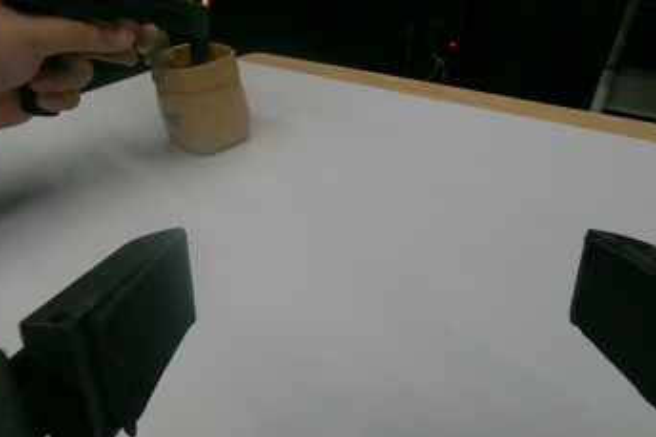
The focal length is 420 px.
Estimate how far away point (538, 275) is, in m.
0.227
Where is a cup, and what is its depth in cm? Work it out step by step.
Location: (203, 105)
Opposite edges: (159, 108), (242, 88)
Size in the image = √((242 - 159)² + (108 - 88)²) = 85 px
Real size ≈ 7.3 cm
Distance = focal length × real size / size in the image = 420 × 7.3 / 85 = 36.1 cm
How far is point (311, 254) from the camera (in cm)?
25.1
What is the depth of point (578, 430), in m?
0.161
